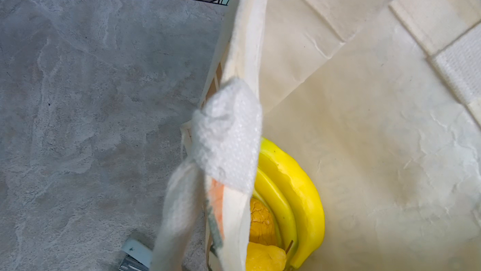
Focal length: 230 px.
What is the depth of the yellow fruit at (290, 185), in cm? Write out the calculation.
Actual span ≈ 11.7 cm
Edge pixels: (278, 147), (311, 252)
Span in pixels = √((311 − 278)² + (252 − 147)²) = 110 px
Distance from the camera = focal length × actual span / span in pixels = 230 × 11.7 / 110 = 24.5 cm
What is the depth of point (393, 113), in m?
0.18
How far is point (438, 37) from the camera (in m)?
0.14
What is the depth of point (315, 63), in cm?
16.8
